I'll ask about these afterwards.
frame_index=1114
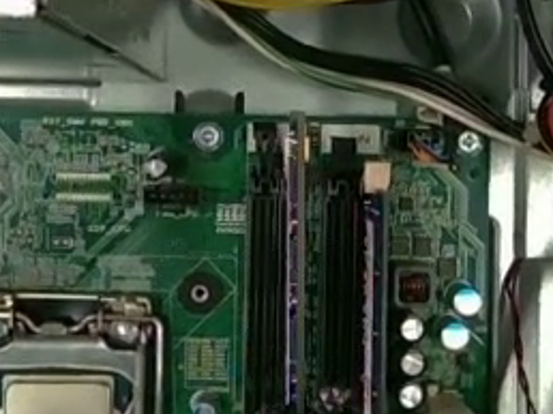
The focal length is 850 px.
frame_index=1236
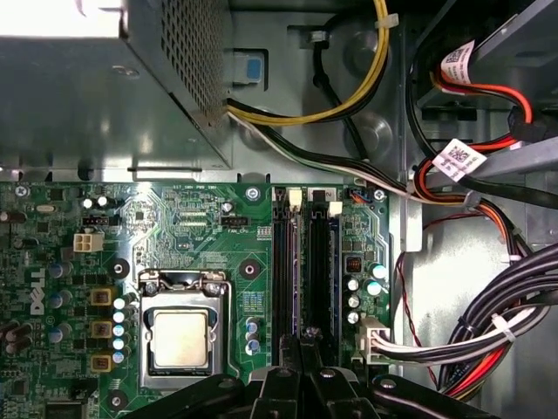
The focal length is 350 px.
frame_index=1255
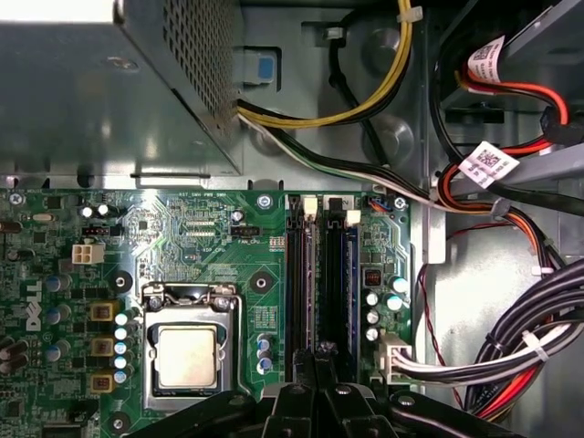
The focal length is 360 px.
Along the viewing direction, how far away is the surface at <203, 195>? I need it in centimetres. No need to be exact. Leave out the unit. 20
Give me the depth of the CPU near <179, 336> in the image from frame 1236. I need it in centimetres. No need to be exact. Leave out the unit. 19
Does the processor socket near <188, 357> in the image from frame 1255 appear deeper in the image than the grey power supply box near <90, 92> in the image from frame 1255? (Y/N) Y.
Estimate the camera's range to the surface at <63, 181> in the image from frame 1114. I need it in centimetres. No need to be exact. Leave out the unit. 24
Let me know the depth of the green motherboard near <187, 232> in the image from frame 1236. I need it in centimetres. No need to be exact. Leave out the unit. 20
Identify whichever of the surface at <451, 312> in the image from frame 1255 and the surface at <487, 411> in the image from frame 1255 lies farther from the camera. surface at <451, 312> in the image from frame 1255
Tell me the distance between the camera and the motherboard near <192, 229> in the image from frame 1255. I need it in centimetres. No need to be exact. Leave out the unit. 19
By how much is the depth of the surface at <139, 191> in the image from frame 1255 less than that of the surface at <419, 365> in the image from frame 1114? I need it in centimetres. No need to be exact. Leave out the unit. 4
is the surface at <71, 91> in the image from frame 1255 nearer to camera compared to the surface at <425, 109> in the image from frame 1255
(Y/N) Y.
